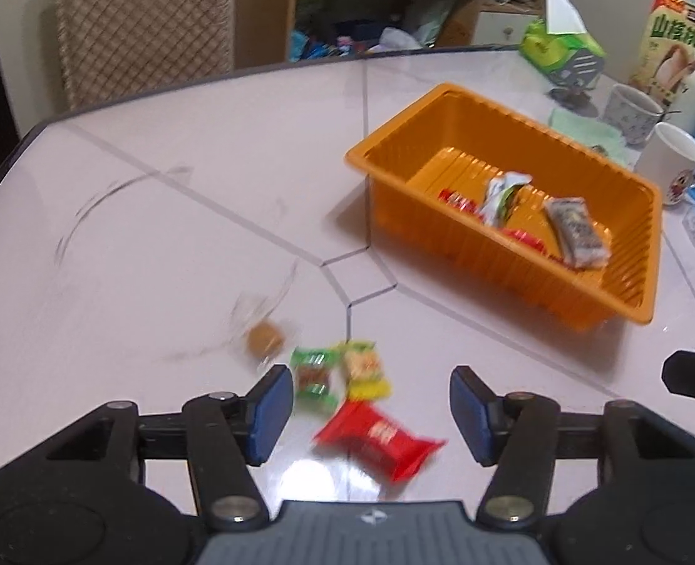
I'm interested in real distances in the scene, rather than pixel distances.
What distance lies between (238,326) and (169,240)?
109mm

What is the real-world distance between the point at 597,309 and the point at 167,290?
1.111ft

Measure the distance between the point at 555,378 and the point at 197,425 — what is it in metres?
0.317

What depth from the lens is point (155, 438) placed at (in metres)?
0.090

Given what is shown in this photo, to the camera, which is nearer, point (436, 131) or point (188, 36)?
point (436, 131)

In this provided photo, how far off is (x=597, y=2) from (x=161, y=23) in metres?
1.245

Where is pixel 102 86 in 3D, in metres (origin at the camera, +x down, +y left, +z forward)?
(-0.474, 0.613, 0.969)

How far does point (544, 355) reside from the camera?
1.149 ft

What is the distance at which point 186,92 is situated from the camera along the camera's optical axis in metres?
0.539

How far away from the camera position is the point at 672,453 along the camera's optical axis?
0.068 m

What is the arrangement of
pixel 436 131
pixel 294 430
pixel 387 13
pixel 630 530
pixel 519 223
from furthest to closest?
1. pixel 387 13
2. pixel 436 131
3. pixel 519 223
4. pixel 294 430
5. pixel 630 530

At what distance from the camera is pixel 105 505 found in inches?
2.30

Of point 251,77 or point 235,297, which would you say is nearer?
point 235,297

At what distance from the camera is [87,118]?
0.486 m

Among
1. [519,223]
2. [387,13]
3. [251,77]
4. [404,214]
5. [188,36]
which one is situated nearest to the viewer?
[404,214]

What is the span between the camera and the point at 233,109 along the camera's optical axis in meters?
0.520

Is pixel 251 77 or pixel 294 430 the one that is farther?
pixel 251 77

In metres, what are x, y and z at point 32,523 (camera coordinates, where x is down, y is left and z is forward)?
(0.036, 0.047, 0.051)

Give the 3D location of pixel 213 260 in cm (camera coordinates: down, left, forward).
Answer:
(-1.8, 11.0, 37.4)

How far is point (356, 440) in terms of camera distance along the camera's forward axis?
0.878ft

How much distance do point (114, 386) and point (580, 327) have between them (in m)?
0.370

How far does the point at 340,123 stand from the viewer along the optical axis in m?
0.524

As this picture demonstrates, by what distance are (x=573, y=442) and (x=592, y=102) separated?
780mm
